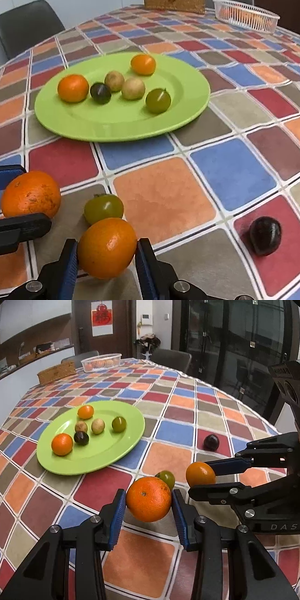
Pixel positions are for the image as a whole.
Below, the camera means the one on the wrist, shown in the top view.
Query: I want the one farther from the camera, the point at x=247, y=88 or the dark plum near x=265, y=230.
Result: The point at x=247, y=88
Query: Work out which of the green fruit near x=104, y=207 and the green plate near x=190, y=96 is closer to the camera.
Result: The green fruit
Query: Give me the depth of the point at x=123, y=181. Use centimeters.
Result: 18cm
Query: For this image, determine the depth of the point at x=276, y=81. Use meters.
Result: 0.34m
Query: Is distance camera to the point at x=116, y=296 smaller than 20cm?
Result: Yes
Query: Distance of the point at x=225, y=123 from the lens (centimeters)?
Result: 24cm
